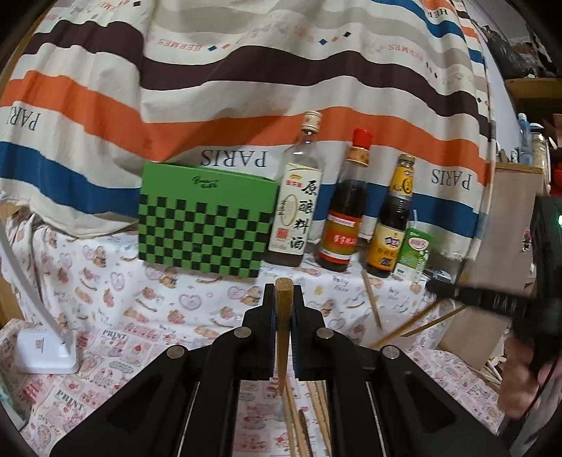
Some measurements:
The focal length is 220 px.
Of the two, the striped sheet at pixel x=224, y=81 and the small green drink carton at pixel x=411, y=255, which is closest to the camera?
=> striped sheet
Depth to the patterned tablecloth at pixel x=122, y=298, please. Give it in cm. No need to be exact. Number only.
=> 27
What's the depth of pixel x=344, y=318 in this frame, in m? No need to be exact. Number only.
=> 0.37
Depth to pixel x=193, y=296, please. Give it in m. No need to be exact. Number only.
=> 0.30
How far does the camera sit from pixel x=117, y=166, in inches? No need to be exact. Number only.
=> 10
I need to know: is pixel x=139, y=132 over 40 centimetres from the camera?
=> No.
